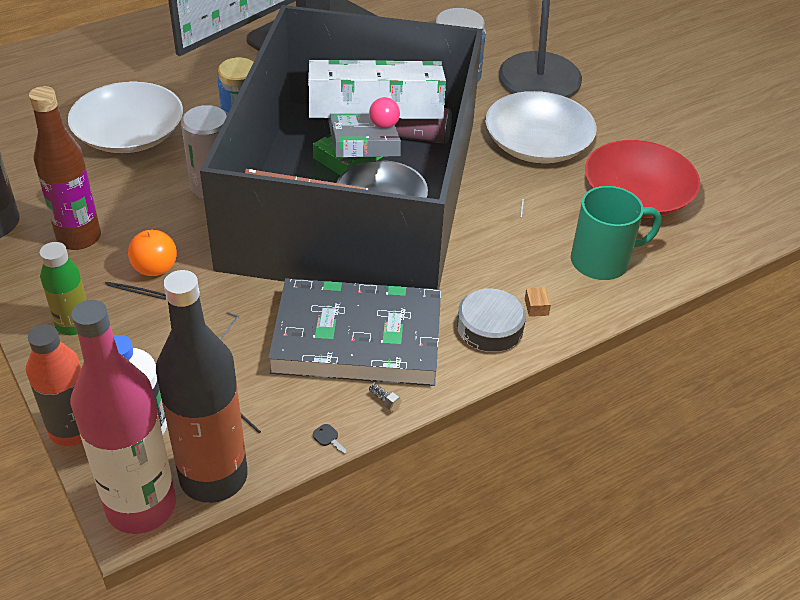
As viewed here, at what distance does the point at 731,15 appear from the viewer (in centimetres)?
187.1

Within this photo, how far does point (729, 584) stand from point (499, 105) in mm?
1147

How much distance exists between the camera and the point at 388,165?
4.890ft

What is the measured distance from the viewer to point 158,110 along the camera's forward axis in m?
1.589

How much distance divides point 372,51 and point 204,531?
0.782 meters

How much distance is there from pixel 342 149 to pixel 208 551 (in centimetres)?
108.6

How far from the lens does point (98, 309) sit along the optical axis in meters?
0.896

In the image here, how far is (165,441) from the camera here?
116.8 cm

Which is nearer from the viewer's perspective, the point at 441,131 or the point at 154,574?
the point at 441,131

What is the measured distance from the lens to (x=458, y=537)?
2.156 metres

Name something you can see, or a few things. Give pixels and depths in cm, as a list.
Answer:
- bottle (200, 398): 98.6 cm

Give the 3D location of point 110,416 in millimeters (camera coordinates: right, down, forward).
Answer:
(-268, 108, 947)

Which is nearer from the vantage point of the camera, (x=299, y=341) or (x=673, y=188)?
(x=299, y=341)

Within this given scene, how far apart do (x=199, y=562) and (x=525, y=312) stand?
1119 millimetres

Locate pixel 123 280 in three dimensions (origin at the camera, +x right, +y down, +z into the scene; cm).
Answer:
(-36.3, -2.6, 134.5)

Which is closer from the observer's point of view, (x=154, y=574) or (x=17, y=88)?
(x=17, y=88)

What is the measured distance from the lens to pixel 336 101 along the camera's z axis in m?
1.470

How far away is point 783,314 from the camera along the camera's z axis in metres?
2.646
